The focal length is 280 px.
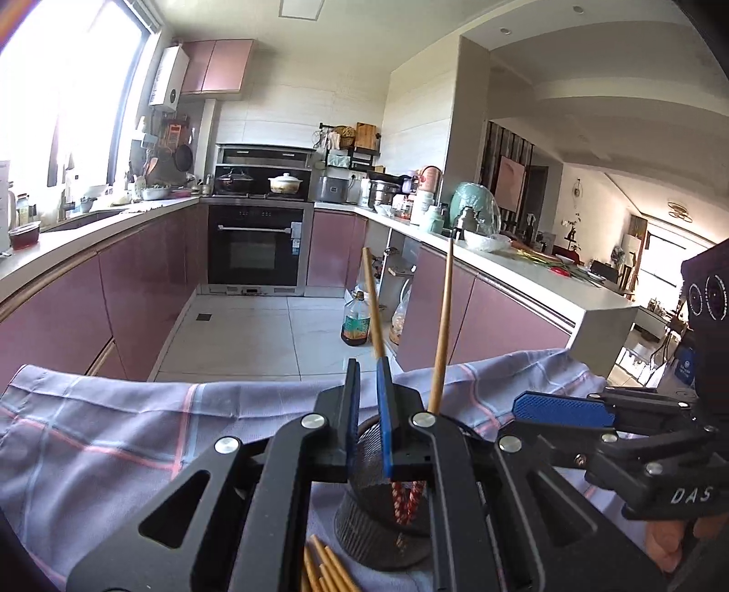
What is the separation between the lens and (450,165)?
5.154ft

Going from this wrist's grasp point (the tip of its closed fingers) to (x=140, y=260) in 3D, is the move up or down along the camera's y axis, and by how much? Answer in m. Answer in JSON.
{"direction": "up", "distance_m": 0.187}

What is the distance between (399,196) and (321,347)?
112.4cm

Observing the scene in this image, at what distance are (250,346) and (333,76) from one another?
8.394 feet

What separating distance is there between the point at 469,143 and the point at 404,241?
0.827 meters

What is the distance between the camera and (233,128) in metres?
2.071

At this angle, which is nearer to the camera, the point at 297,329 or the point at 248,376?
the point at 248,376

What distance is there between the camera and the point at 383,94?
2354 mm

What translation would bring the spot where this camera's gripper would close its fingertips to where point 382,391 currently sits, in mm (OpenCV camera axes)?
(6, 0, -34)

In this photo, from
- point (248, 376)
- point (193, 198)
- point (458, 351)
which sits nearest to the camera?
point (458, 351)

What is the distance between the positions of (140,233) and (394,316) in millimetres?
1408

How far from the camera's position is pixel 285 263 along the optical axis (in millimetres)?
2197

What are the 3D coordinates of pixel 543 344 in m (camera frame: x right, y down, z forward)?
(0.462, 0.130, 0.618)

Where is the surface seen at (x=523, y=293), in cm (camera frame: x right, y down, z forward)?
(43.9, -0.4, 69.9)

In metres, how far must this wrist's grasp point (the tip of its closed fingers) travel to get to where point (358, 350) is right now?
1.646

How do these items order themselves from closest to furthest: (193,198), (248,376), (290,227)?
(248,376) → (193,198) → (290,227)

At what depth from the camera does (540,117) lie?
2.365m

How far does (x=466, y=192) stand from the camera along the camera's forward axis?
58.37 inches

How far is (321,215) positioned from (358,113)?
124.2 cm

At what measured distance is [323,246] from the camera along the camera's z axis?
87.82 inches

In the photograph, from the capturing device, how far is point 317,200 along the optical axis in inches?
87.31

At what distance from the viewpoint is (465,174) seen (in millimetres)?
1620

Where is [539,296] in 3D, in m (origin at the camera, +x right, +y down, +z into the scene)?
(0.445, 0.005, 0.625)

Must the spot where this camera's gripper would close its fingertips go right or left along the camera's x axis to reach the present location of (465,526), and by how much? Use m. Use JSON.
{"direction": "right", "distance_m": 0.021}

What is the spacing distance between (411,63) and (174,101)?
2.105 meters

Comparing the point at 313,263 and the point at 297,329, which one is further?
the point at 313,263

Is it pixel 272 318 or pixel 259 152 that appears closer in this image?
pixel 272 318
